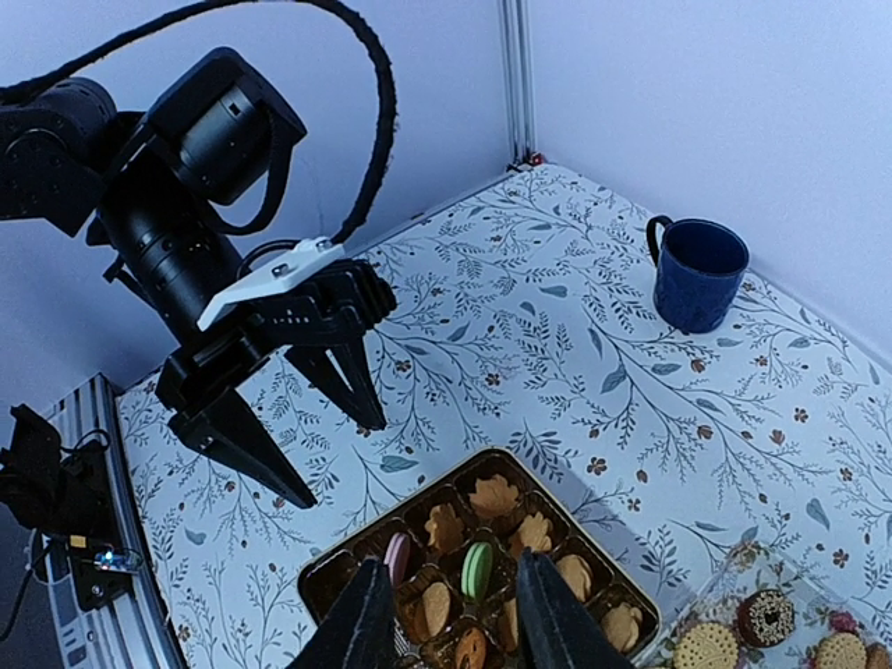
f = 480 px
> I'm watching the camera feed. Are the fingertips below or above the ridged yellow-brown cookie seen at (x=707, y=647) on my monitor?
Above.
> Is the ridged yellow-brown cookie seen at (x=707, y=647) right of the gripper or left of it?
right
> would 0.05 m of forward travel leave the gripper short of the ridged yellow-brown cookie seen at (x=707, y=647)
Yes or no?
Yes.
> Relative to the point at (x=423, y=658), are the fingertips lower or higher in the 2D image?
Higher.
